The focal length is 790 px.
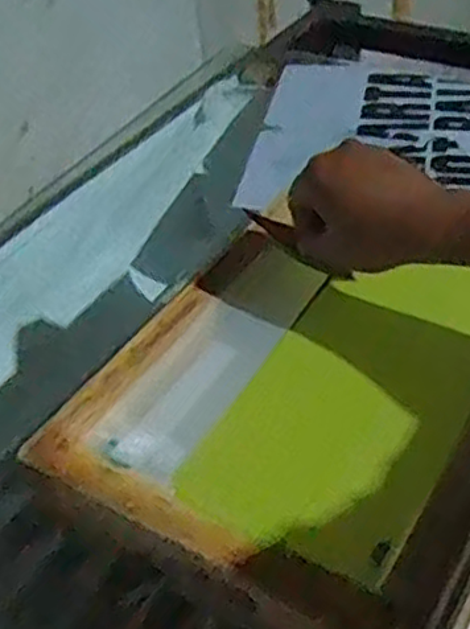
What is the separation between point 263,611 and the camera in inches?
15.62

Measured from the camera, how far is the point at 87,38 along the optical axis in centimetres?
207.2

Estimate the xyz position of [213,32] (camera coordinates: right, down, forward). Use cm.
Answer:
(-5.7, -76.7, 223.6)

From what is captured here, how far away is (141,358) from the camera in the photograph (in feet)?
1.746

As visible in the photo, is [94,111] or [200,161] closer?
[200,161]

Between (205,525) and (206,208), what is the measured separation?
59.7 cm

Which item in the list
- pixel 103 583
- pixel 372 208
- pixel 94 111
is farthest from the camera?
pixel 94 111

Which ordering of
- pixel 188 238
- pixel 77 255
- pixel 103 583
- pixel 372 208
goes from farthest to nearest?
pixel 188 238
pixel 77 255
pixel 103 583
pixel 372 208

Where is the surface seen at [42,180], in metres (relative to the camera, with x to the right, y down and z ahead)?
(-0.471, -0.327, 2.003)

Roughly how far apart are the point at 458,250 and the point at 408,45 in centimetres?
76.0

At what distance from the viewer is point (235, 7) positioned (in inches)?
87.29

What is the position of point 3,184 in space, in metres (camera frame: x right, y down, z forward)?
(-0.557, -0.310, 1.966)

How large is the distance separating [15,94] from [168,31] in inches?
19.18

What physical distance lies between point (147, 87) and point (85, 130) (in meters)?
0.235

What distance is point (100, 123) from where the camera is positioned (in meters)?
2.065

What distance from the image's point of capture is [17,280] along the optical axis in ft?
2.531

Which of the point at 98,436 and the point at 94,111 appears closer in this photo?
the point at 98,436

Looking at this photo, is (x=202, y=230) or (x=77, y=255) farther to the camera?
(x=202, y=230)

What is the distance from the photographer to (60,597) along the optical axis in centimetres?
63.1

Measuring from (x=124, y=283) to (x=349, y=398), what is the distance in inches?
18.55

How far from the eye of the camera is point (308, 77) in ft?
3.145

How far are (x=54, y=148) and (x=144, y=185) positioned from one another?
1.153 meters

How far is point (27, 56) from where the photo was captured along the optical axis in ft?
6.429
